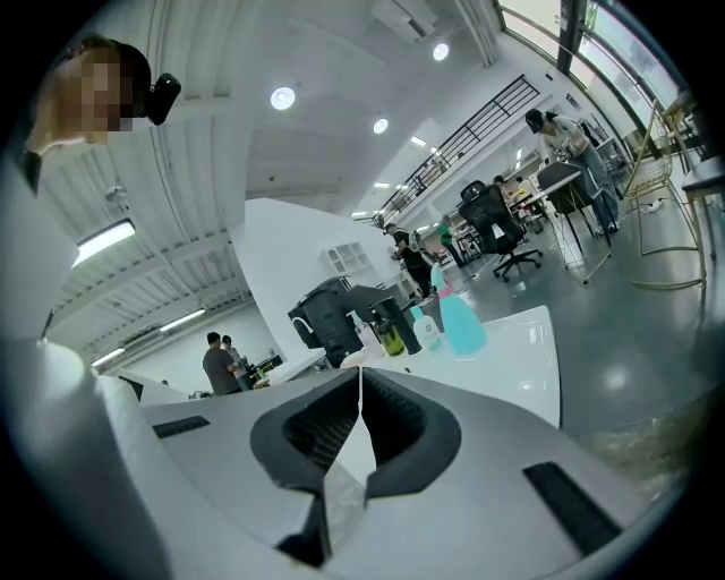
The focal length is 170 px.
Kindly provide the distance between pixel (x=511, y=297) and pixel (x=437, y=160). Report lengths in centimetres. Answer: 539.1
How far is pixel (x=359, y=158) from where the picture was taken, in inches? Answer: 210.7
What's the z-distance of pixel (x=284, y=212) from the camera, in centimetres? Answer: 305.9
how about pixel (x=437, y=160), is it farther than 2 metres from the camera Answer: Yes
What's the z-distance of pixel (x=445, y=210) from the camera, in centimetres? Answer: 507.9
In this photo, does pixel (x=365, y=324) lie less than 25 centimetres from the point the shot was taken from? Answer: No
